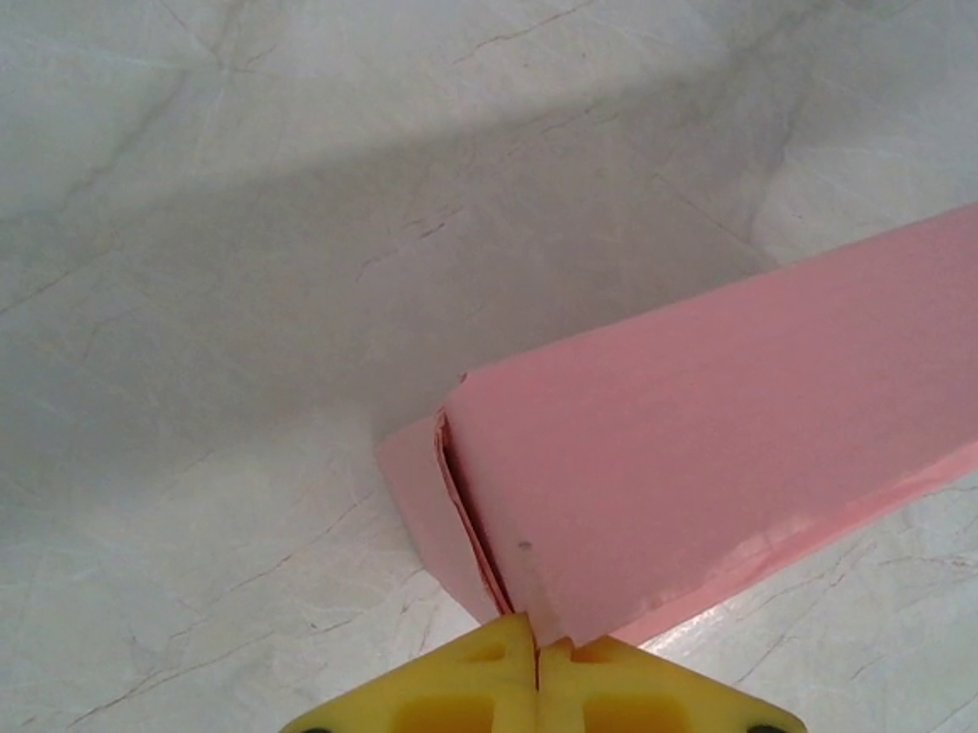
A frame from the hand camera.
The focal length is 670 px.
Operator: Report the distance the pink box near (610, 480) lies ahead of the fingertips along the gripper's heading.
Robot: About 1.0 cm
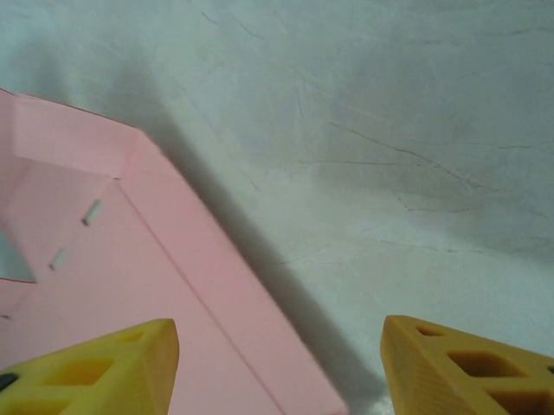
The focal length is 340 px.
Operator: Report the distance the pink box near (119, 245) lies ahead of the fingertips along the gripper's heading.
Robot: About 8.6 cm
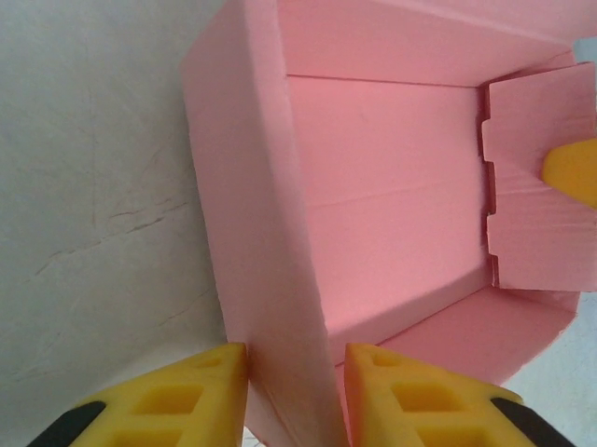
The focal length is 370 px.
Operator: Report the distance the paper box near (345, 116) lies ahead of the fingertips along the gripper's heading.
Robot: About 6.6 cm
